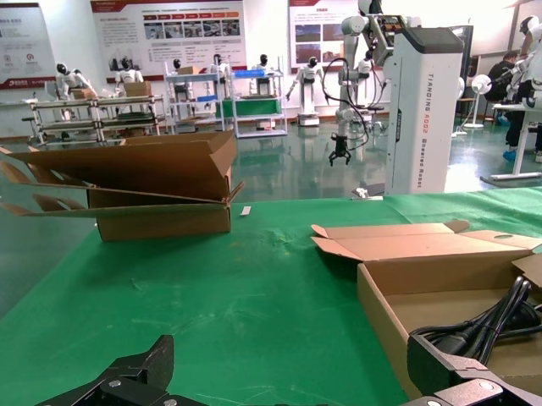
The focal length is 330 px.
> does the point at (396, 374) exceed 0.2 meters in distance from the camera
Yep
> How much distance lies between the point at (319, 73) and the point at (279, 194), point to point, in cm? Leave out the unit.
356.5
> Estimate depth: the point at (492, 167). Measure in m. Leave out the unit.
3.785
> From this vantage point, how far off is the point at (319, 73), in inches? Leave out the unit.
233.1
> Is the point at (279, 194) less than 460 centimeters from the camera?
Yep
